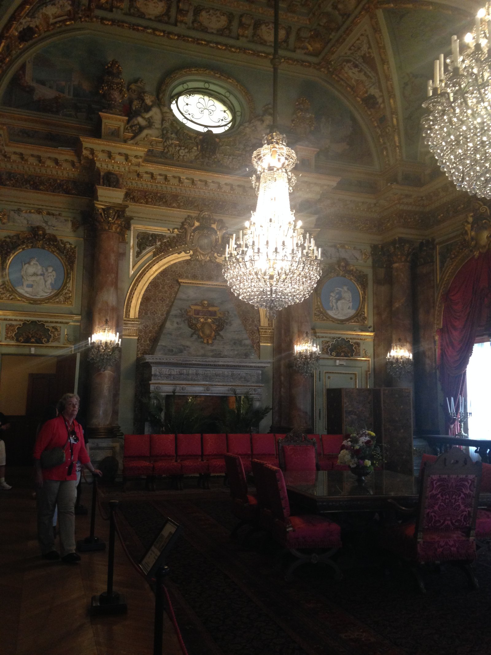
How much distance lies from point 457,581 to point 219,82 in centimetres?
1031

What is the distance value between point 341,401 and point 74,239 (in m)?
5.94

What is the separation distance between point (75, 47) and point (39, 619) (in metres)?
10.4

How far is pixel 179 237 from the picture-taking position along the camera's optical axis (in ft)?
35.5

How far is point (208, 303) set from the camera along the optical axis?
10820mm

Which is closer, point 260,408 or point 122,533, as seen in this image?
point 122,533

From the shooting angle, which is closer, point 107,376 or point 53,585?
point 53,585

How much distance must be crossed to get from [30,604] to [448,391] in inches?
360

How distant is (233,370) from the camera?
10398 millimetres

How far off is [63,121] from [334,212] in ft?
19.2

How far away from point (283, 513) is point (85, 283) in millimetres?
7065

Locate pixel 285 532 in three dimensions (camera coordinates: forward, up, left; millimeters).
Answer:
(4480, -1715, -332)

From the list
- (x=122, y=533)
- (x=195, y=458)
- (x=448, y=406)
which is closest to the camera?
(x=122, y=533)

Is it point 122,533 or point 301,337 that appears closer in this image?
point 122,533

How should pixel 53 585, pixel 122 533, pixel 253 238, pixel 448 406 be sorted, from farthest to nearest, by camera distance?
pixel 448 406 > pixel 253 238 > pixel 122 533 > pixel 53 585

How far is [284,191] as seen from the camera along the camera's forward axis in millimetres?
7469

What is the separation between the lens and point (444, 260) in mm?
11258

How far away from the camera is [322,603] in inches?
151

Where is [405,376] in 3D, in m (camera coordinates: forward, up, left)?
(11.21, -1.03, -3.35)

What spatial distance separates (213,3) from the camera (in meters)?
10.1

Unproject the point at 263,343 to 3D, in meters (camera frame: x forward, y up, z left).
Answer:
(11.23, -0.33, -0.37)

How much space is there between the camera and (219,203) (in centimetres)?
1112

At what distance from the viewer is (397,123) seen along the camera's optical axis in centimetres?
1141
